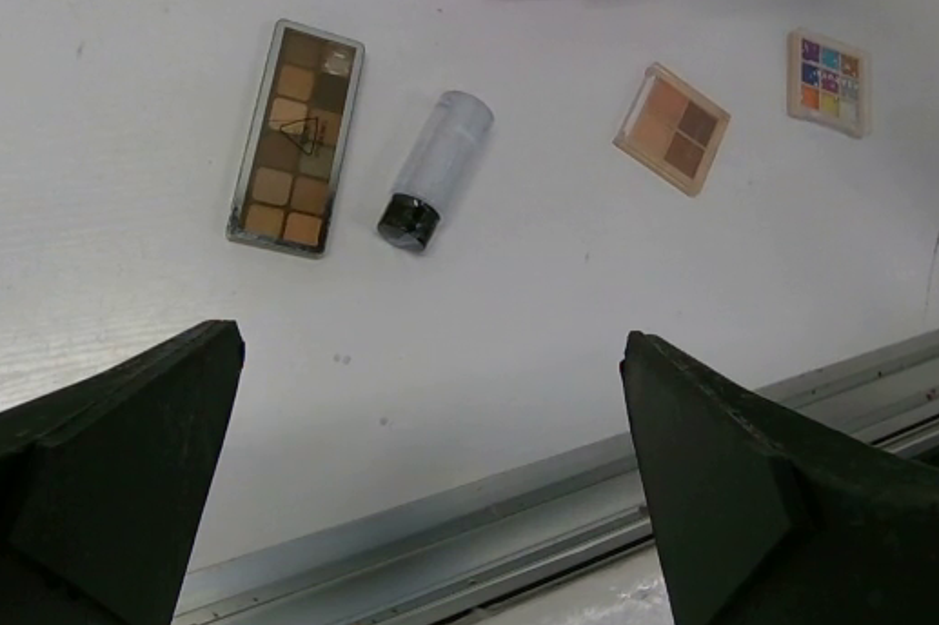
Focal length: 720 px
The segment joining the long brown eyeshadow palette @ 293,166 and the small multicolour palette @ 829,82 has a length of 410 mm.
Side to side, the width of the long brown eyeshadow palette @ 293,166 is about 50 mm.
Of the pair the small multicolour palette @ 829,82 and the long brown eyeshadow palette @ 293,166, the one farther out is the small multicolour palette.
